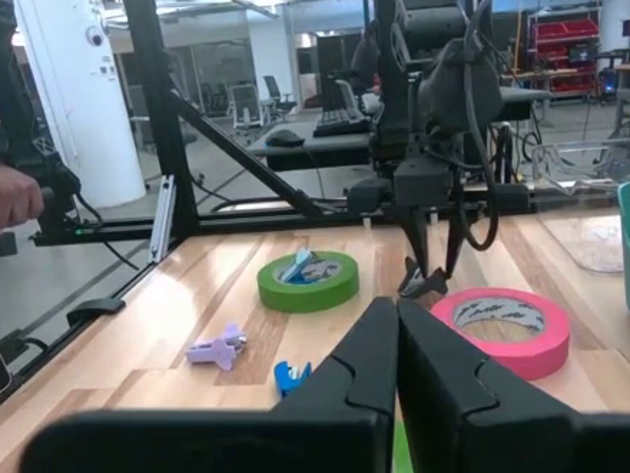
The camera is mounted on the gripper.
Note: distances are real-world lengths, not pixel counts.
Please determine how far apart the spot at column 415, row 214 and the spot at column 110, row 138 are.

392.0 centimeters

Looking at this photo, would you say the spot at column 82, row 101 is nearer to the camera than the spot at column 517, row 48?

yes

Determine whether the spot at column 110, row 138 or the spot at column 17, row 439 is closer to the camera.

the spot at column 17, row 439

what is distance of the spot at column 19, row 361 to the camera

49.0 centimeters

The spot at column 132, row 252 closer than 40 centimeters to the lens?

no

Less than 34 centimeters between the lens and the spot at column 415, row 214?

no

